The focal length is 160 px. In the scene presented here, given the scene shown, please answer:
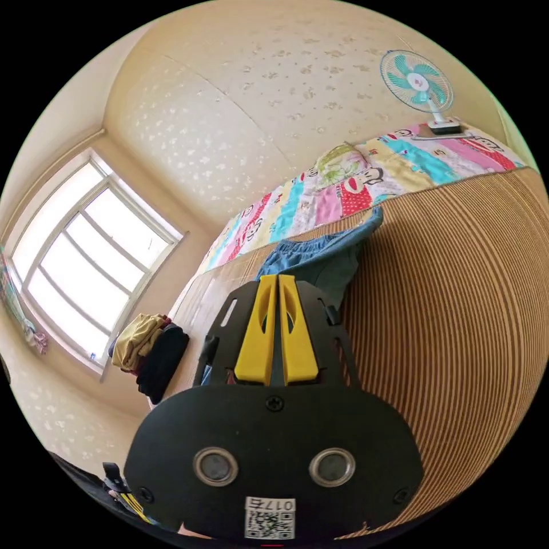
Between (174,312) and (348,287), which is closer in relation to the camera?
(348,287)

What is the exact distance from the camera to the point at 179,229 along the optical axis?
1.725 metres

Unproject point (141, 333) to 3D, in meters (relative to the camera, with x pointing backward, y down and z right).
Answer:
(-0.560, 0.233, -0.612)

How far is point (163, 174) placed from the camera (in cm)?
139.5

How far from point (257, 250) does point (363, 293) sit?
0.532 m

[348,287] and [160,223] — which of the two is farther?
[160,223]

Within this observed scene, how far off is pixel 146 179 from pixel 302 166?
6.399ft

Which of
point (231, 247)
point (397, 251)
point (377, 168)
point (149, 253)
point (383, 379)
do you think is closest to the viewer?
point (383, 379)

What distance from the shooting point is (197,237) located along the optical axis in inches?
74.21

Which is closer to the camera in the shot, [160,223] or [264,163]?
[264,163]

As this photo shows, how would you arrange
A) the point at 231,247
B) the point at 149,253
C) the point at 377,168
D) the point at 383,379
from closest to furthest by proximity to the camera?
the point at 383,379, the point at 377,168, the point at 231,247, the point at 149,253

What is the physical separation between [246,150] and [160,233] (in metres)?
1.508

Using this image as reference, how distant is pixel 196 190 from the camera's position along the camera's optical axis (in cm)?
152.1

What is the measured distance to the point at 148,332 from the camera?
1.904 ft

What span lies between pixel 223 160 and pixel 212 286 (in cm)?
116.5

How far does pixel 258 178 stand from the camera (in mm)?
1251

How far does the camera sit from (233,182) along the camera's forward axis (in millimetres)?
1345

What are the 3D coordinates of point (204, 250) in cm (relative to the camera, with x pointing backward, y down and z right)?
(-193.0, -39.8, -91.7)

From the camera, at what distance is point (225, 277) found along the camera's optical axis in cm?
80.7

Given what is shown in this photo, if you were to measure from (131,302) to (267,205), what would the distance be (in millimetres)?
1748

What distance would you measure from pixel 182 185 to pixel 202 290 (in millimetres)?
1445

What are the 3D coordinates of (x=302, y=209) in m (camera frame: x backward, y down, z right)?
(-0.702, -0.339, 0.124)

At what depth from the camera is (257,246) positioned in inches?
29.79
